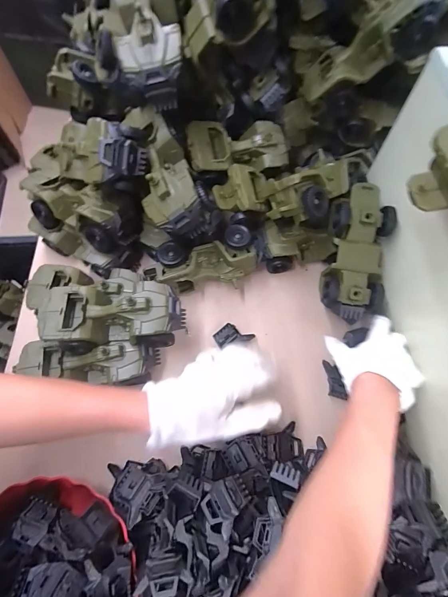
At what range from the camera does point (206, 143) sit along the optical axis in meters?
0.468

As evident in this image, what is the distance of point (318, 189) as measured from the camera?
1.426 ft

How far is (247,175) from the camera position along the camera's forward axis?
0.499 metres

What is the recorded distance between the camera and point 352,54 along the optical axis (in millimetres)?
453

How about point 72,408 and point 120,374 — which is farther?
point 120,374

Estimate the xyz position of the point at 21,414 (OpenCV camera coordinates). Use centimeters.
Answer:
(-19.3, 11.0, 29.3)

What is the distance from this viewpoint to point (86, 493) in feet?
1.282

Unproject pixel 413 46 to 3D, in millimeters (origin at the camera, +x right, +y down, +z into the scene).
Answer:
(260, -346, 422)

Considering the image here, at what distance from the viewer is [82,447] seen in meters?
0.440

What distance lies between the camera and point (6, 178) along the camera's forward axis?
1.499 metres

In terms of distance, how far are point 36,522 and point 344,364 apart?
0.428m

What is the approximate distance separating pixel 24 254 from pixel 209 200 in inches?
19.33

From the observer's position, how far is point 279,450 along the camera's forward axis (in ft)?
1.430

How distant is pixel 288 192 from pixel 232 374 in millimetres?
267

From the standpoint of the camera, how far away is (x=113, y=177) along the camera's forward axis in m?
0.392

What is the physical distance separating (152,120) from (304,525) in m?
0.481

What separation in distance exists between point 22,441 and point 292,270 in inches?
18.24

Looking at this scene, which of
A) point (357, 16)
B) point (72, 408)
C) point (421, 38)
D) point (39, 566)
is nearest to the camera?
point (72, 408)

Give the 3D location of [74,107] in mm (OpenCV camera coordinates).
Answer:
(-239, -307, 493)

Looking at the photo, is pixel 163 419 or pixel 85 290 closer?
pixel 163 419

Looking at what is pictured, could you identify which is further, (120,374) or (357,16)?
(357,16)

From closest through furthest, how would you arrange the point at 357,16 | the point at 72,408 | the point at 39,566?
the point at 72,408 < the point at 39,566 < the point at 357,16

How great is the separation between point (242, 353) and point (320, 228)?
282 mm
